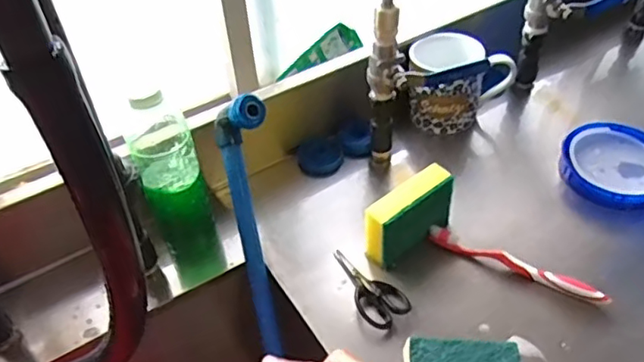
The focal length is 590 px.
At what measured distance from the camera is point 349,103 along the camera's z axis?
748 mm

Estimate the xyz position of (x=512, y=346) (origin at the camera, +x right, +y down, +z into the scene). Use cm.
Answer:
(16.8, 14.6, 52.2)

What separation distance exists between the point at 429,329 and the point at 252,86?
0.38 meters

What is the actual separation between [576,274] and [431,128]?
0.25m

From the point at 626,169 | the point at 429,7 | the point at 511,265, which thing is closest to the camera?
the point at 511,265

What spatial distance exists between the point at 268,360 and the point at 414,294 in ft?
0.75

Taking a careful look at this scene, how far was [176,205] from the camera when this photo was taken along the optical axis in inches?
23.18

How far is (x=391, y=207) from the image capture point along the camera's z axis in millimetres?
585

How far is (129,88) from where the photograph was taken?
0.73 meters

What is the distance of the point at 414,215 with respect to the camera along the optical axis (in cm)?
60.4

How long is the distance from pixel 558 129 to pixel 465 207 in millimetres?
233

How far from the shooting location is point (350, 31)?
0.79m

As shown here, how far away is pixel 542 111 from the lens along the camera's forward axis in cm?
81.9

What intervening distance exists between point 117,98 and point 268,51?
19.9 centimetres

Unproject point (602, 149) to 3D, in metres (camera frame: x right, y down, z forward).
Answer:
(0.336, -0.038, 0.708)

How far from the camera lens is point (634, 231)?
64.0 cm

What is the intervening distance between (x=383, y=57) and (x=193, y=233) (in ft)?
0.90

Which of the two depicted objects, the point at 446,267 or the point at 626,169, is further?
the point at 626,169

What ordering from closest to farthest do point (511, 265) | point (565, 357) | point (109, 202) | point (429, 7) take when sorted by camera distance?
point (109, 202)
point (565, 357)
point (511, 265)
point (429, 7)

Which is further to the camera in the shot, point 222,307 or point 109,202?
point 222,307

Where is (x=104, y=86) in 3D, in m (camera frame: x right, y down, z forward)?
(-0.264, -0.114, 0.716)

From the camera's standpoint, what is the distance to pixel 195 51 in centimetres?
75.1
